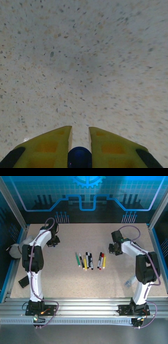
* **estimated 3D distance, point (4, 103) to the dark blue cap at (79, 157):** 10.4 centimetres
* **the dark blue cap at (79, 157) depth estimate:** 7.9 centimetres
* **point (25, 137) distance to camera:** 14.4 centimetres
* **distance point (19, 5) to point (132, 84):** 13.4 centimetres
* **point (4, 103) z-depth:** 13.9 centimetres
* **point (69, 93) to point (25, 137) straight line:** 7.0 centimetres
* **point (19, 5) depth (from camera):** 12.7 centimetres
